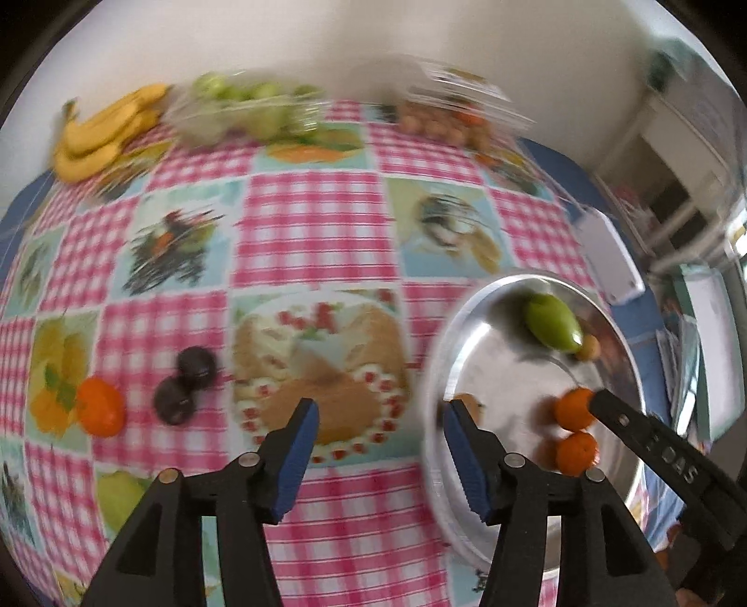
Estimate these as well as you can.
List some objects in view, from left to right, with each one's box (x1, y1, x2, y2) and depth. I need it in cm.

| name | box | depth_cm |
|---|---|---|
| green apple | [244, 106, 287, 142] | 21.9 |
| green apple | [293, 84, 323, 99] | 24.5 |
| clear plastic fruit container | [397, 57, 535, 154] | 23.0 |
| small brown fruit | [399, 115, 422, 135] | 27.8 |
| round metal tray | [419, 270, 645, 579] | 19.5 |
| small brown fruit | [425, 120, 447, 141] | 28.5 |
| small brown fruit | [445, 127, 466, 148] | 28.9 |
| small brown fruit | [454, 393, 484, 425] | 16.1 |
| green mango | [524, 293, 584, 353] | 18.7 |
| orange fruit | [554, 387, 595, 432] | 16.4 |
| orange fruit | [556, 432, 599, 477] | 15.2 |
| white power strip | [574, 207, 645, 305] | 23.8 |
| small brown fruit | [575, 333, 601, 362] | 19.7 |

